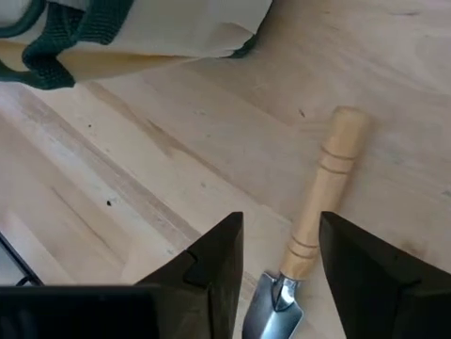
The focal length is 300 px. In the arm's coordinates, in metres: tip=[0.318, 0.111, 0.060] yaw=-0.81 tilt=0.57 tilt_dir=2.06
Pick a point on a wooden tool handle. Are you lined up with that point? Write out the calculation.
Wooden tool handle: pixel (341, 146)
Spot straight below the gripper: (318, 195)
Error right in the image ≈ 0.010 m
Error up in the image ≈ 0.024 m
Image right, in the arm's axes = (cos(yaw), sin(yaw)) = (cos(-0.81), sin(-0.81)) = (0.689, -0.724)
Image up, in the arm's axes = (-sin(yaw), cos(yaw)) = (0.724, 0.689)
Move = error right * image right + error up * image up = 0.010 * (0.689, -0.724) + 0.024 * (0.724, 0.689) = (0.024, 0.009) m
New position = tip + move = (0.318, 0.111) + (0.024, 0.009) = (0.342, 0.120) m
Distance to move = sqrt(0.024^2 + 0.009^2) = 0.026 m
Lined up (within 0.02 m)? 0.026 >= 0.02, so no
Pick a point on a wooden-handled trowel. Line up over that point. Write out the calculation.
Wooden-handled trowel: pixel (274, 314)
Spot straight below the gripper: (318, 195)
Error right in the image ≈ -0.025 m
Error up in the image ≈ -0.078 m
Image right, in the arm's axes = (cos(yaw), sin(yaw)) = (cos(-0.81), sin(-0.81)) = (0.689, -0.724)
Image up, in the arm's axes = (-sin(yaw), cos(yaw)) = (0.724, 0.689)
Move = error right * image right + error up * image up = -0.025 * (0.689, -0.724) + (-0.078) * (0.724, 0.689) = (-0.074, -0.036) m
New position = tip + move = (0.318, 0.111) + (-0.074, -0.036) = (0.244, 0.075) m
Distance to move = sqrt((-0.074)^2 + (-0.036)^2) = 0.082 m
Already lined up (within 0.02 m)? 0.082 >= 0.02, so no
